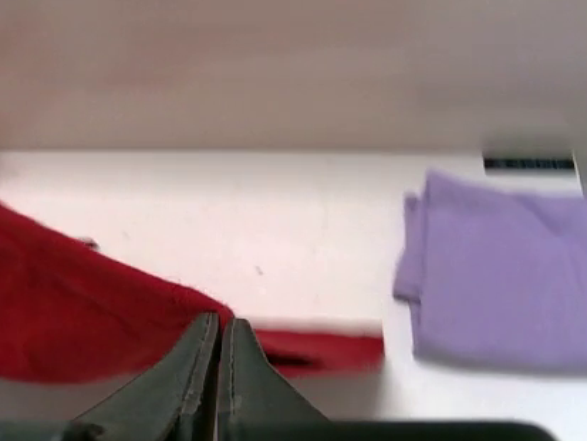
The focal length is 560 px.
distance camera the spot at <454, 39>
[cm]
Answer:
68.7cm.
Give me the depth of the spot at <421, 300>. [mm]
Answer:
622mm.
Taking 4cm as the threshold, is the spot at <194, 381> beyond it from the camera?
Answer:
Yes.
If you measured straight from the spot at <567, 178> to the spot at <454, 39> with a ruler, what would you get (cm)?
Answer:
24.5cm.
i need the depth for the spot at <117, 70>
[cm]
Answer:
76.2cm.
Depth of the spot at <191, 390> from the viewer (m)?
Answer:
0.092m.
